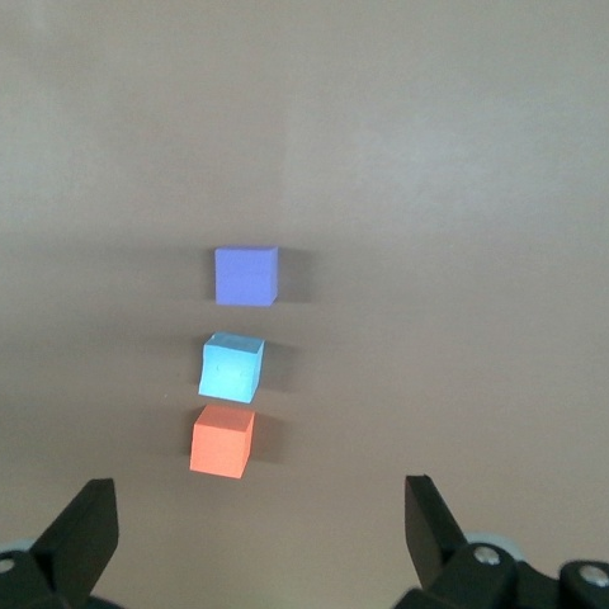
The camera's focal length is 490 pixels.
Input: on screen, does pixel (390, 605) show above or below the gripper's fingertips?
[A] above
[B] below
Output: B
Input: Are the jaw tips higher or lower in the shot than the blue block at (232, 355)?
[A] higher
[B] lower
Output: B
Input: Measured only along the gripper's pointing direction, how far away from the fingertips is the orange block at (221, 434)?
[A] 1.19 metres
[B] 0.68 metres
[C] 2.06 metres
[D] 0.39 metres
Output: D
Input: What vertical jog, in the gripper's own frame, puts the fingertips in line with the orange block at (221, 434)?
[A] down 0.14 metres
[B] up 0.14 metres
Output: A
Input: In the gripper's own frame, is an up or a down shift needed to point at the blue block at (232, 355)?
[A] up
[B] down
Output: B
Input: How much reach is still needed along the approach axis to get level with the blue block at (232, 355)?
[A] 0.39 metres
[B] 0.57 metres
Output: A
